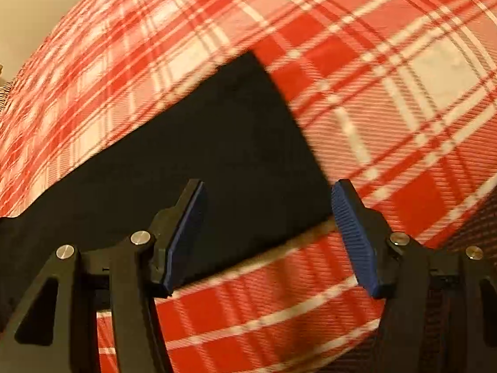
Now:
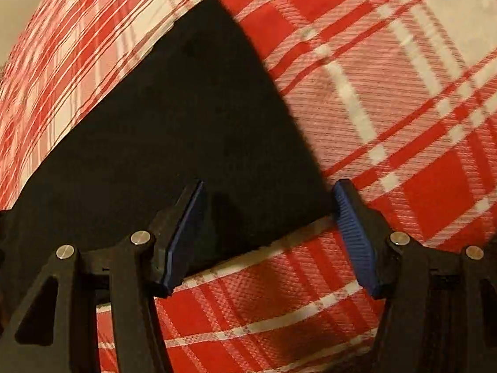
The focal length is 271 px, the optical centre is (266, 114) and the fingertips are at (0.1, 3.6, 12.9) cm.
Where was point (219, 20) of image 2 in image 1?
[254, 71]
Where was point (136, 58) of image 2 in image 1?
[176, 95]
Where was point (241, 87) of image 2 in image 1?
[270, 123]
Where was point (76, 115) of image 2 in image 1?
[106, 137]
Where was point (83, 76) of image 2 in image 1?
[114, 103]
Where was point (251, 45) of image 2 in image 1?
[279, 92]
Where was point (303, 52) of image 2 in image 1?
[318, 99]
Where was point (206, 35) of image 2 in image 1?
[243, 82]
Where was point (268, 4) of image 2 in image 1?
[292, 61]
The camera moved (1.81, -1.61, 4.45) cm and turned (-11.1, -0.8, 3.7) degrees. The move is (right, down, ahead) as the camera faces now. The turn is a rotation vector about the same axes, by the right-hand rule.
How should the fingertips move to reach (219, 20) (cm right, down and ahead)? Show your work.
Match in image 1: (254, 71)
Lens distortion: small
Corrected for the turn = (254, 71) rotated by (11.1, 0.8, -3.7) degrees = (253, 16)
Shift in x = 253 - 219 = 34 px
Pixels from centre = 253 - 266 = -13 px
Depth = (focal length * move right - pixels from centre * move ahead) / shift = (271 * 1.81 - (-13) * 4.45) / 34 = (490.51 - (-57.85)) / 34 = 548.36 / 34 = 16.1 cm
Right of the camera ≈ -3.0 cm
Down from the camera ≈ -5.8 cm
Offset = (right, down, depth) - fingertips = (-3.0, -5.8, 16.1) - (0.1, 3.6, 12.9) = (-3.1, -9.4, 3.2) cm
Between the fingers? no
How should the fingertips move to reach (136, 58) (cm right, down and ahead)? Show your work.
Match in image 1: (176, 95)
Lens distortion: too large to triangulate
Estimated depth ≈ 20.0 cm
Right of the camera ≈ -10.6 cm
Down from the camera ≈ -4.5 cm
Offset = (right, down, depth) - fingertips = (-10.6, -4.5, 20.0) - (0.1, 3.6, 12.9) = (-10.7, -8.1, 7.1) cm
Between the fingers? no
